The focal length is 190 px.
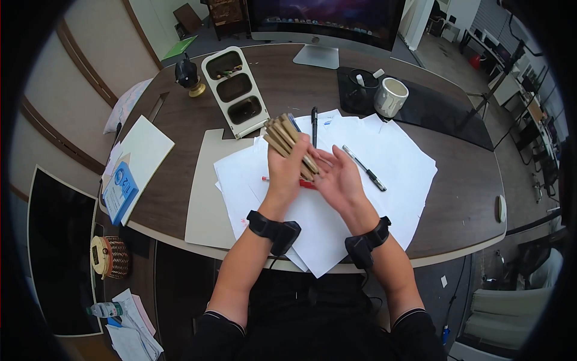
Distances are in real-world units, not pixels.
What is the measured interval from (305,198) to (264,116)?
0.766 ft

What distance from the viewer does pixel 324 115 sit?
18.69 inches

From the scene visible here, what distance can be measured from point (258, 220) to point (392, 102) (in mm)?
449

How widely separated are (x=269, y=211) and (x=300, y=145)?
0.121 m

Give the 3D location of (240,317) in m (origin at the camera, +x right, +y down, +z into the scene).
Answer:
(-0.092, 0.238, 0.253)

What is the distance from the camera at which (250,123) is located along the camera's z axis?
449 mm

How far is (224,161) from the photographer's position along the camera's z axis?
44.6 cm

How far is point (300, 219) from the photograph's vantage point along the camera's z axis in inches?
15.33

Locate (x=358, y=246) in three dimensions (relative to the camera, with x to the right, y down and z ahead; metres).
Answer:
(0.103, 0.100, 0.266)

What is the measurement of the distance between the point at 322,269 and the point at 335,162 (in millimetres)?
216

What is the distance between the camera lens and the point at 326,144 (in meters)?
0.435

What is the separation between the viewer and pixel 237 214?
39.8cm

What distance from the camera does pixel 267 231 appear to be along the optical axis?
0.312 m

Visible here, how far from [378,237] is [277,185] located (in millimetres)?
195

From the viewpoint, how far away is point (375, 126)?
45.9 cm

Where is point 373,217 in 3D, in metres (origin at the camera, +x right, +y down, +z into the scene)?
(0.138, 0.059, 0.290)

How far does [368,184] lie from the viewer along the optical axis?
40.6 centimetres
